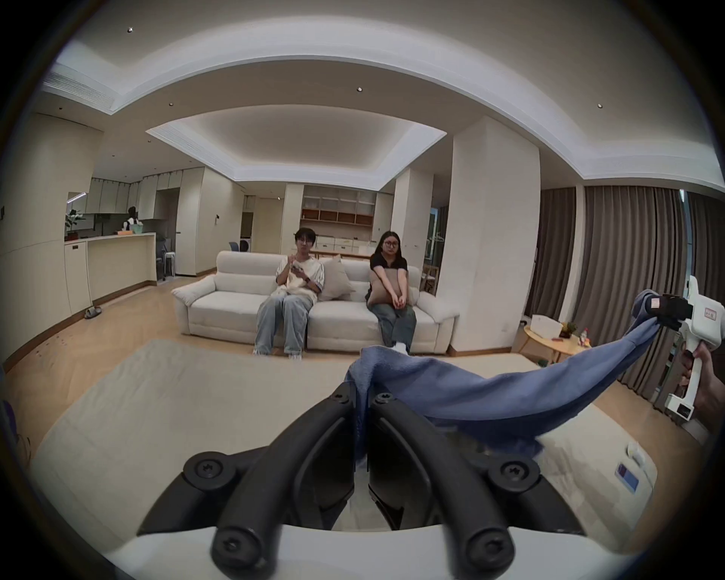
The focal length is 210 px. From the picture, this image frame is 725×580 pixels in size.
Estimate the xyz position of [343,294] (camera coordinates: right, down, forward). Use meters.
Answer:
(-0.196, 0.037, 2.150)

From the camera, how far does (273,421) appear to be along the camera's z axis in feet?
1.617

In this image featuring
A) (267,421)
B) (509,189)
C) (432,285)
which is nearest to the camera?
(267,421)

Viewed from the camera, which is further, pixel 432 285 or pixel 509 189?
pixel 432 285

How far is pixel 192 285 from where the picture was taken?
1.681 m

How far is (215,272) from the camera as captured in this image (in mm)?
4479

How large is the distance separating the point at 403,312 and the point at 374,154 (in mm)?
3173

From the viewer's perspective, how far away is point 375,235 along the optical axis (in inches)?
214.77

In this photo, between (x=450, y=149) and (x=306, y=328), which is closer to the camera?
(x=306, y=328)

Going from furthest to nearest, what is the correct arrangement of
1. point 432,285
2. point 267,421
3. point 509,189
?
1. point 432,285
2. point 509,189
3. point 267,421

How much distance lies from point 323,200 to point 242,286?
382.6cm

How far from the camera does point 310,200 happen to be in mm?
5090

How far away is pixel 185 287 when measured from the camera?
1.586 metres

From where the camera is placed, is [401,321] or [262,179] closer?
[401,321]

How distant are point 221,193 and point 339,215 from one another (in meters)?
3.109

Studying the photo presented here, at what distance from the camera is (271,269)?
2.149 metres

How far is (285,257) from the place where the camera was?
2175 millimetres

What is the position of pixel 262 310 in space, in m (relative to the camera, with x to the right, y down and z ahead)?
(-0.740, 0.142, 1.471)

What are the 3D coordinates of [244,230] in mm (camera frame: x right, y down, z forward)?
(-3669, -1883, 5814)

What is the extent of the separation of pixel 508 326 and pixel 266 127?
13.564 ft

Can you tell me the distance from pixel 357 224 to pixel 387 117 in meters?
3.270

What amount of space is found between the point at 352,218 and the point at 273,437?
5353 mm

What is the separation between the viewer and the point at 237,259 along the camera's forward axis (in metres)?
2.072
